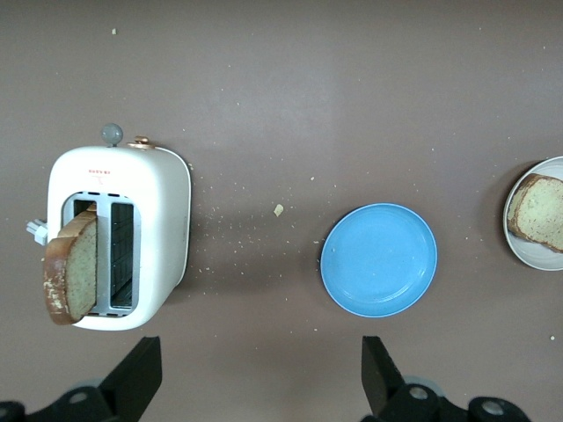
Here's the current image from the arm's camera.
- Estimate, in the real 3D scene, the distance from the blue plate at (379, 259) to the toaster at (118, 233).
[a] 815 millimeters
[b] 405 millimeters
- b
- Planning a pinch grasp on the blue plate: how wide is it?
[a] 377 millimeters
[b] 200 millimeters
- b
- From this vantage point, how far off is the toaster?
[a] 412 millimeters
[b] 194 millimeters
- a
